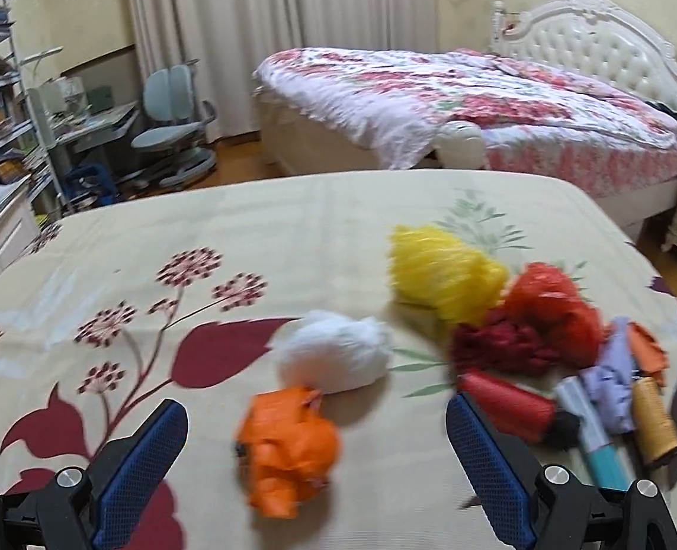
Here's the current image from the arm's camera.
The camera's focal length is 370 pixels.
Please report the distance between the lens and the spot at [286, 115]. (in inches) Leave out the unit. 58.2
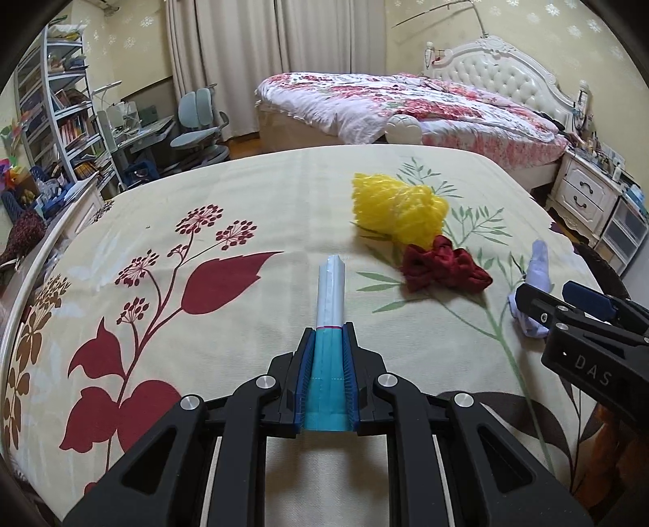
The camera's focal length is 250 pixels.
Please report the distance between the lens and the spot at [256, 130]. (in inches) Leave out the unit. 94.9
